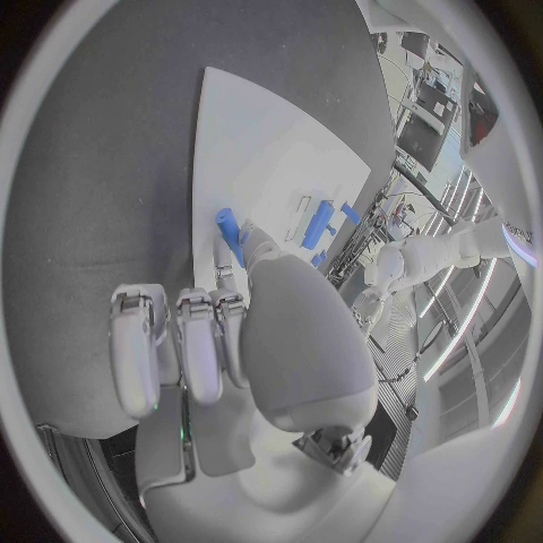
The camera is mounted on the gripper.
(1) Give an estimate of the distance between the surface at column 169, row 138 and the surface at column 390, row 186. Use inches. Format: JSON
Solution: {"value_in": 35.1}
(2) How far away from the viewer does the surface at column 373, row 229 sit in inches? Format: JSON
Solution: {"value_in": 27.6}
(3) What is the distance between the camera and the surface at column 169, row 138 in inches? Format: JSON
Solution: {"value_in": 2.6}
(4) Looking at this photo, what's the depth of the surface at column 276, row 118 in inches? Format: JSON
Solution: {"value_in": 3.8}
